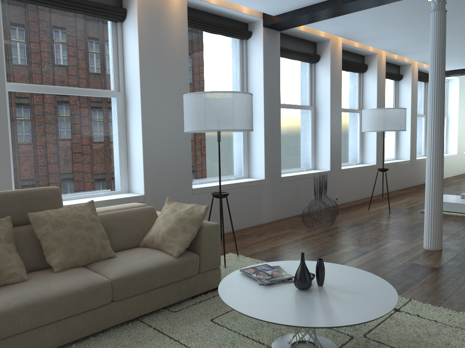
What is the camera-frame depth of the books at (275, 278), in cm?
257.7
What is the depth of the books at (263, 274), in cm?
257.1
